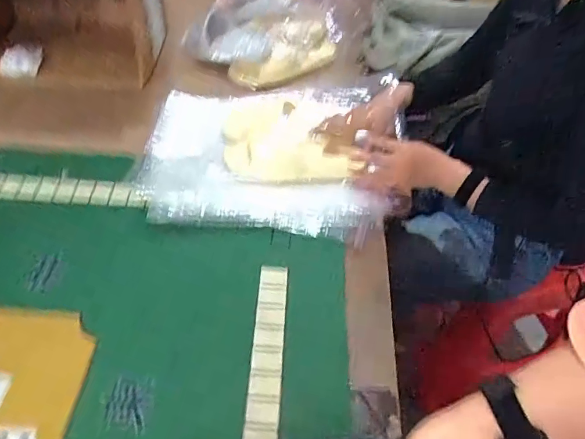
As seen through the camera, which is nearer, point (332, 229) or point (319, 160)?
point (332, 229)

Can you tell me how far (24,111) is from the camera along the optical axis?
90.5 cm

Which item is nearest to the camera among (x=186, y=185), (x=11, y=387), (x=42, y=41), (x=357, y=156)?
(x=11, y=387)

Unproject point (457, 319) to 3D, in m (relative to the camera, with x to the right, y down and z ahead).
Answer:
(0.362, 0.218, 0.978)

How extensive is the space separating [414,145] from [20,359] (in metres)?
0.658

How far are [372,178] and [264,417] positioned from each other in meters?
0.428

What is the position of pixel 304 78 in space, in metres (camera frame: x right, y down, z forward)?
(0.029, -0.340, 1.045)

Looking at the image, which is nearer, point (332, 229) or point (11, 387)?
point (11, 387)

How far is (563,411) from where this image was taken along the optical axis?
12.98 inches

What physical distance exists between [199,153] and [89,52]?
43.5 centimetres

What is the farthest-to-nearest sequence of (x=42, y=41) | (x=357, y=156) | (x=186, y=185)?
(x=42, y=41) > (x=357, y=156) > (x=186, y=185)

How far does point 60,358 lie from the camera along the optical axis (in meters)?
0.562

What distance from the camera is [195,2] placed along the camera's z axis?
1078mm

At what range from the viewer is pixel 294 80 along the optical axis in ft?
3.384

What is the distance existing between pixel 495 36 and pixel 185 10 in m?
0.733

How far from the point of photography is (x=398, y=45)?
995 millimetres

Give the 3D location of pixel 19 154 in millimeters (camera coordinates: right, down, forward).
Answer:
(-476, -114, 750)

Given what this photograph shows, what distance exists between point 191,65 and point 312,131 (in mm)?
366

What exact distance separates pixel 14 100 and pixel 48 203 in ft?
1.102

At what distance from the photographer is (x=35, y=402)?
1.736 feet

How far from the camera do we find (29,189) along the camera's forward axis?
714mm

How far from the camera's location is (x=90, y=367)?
534 mm
